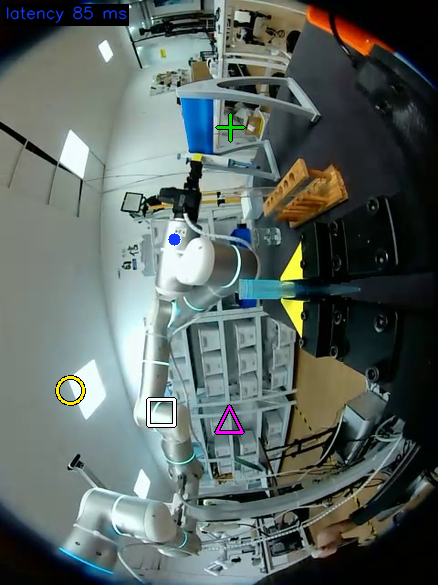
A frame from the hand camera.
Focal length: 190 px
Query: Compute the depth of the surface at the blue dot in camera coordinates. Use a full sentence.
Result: From the lens, the surface at the blue dot is about 0.45 meters away.
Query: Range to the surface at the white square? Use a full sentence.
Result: The camera is separated from the surface at the white square by 0.52 meters.
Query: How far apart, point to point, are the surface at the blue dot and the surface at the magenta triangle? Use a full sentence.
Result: From the surface at the blue dot to the surface at the magenta triangle it is 2.53 meters.
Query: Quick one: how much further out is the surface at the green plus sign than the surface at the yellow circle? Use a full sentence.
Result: Behind the surface at the yellow circle, at a greater camera distance, sits the surface at the green plus sign, by 0.88 meters.
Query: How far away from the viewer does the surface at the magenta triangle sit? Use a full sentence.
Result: The surface at the magenta triangle appears at a camera distance of 2.13 meters.
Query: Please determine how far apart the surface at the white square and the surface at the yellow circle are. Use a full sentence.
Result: A string stretched from the surface at the white square to the surface at the yellow circle would measure 1.87 meters.
